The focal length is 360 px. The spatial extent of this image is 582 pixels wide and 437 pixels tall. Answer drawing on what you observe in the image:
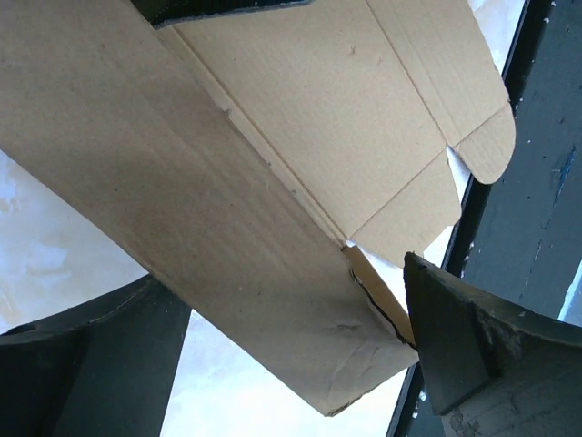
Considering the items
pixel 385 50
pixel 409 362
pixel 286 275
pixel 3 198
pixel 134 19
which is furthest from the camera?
pixel 385 50

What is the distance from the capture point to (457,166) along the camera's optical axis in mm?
240

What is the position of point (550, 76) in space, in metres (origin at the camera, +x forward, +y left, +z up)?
(0.240, -0.174, 0.098)

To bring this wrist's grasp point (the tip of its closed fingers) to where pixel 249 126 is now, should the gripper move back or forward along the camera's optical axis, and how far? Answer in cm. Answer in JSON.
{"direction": "forward", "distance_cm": 4.1}

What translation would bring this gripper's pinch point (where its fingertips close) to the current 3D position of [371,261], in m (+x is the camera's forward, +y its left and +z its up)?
(0.090, -0.050, -0.010)

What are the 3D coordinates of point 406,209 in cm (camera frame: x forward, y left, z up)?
(23.3, -7.3, 0.6)

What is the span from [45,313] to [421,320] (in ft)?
0.612

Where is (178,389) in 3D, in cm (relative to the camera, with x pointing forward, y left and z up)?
(22.0, 7.3, -10.6)

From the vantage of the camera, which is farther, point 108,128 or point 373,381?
point 373,381

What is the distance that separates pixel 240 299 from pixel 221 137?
0.052m

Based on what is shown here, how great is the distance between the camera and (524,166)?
25.4 cm

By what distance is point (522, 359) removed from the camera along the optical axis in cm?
6.8

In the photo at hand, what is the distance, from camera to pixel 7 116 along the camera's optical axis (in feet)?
0.280

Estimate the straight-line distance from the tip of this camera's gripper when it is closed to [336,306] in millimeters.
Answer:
32

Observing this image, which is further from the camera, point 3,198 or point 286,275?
point 3,198

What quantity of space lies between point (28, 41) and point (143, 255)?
59 mm

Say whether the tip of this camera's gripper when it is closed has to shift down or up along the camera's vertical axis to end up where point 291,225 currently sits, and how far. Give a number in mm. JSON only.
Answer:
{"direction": "up", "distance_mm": 17}

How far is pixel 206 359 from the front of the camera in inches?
8.68

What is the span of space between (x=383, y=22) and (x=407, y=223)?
0.122 m

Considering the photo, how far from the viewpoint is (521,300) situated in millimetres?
287

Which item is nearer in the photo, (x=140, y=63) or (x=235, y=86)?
(x=140, y=63)

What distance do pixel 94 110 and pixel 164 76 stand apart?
2.0 cm

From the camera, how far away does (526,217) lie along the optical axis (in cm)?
26.6

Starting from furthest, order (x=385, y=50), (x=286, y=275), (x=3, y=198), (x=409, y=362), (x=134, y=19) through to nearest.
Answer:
(x=385, y=50) > (x=3, y=198) > (x=409, y=362) > (x=286, y=275) > (x=134, y=19)

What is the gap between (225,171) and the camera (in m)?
0.099

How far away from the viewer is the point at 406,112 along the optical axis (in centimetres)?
21.7

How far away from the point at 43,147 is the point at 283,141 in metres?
0.125
